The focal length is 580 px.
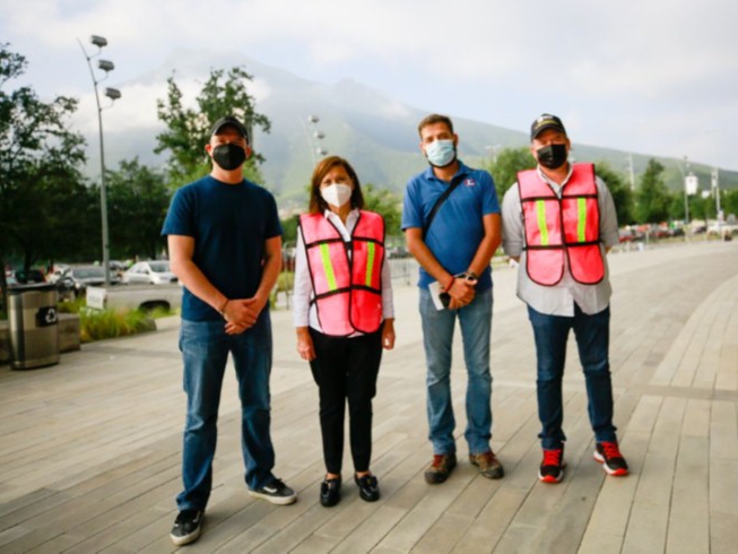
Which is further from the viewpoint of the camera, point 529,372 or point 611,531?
point 529,372

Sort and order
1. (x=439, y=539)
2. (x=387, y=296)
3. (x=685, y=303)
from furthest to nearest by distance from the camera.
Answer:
(x=685, y=303), (x=387, y=296), (x=439, y=539)

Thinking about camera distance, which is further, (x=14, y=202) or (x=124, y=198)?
(x=124, y=198)

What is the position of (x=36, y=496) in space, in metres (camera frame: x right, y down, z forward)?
(-2.09, 1.38, 3.70)

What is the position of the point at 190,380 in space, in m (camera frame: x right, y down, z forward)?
(-0.98, 0.57, 3.21)

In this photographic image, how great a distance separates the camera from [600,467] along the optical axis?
3.76 meters

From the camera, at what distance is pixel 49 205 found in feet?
58.7

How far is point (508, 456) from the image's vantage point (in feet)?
13.3

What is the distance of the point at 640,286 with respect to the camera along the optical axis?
15758mm

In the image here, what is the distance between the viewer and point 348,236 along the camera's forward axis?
337 cm

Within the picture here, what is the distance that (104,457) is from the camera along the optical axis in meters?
4.38

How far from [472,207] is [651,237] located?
2862 inches

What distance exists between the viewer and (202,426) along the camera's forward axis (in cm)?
320

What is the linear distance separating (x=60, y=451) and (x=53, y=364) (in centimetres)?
416

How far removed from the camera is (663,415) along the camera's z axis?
480cm

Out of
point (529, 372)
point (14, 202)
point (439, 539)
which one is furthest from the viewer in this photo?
point (14, 202)

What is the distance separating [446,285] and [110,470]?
8.77 ft

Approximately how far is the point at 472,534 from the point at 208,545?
4.40 feet

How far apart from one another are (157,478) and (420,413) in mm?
2239

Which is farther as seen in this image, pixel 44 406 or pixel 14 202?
pixel 14 202

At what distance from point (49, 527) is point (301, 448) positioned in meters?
1.69

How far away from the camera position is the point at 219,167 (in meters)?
3.30

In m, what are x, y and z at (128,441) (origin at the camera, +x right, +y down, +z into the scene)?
(-1.93, 1.32, 4.71)
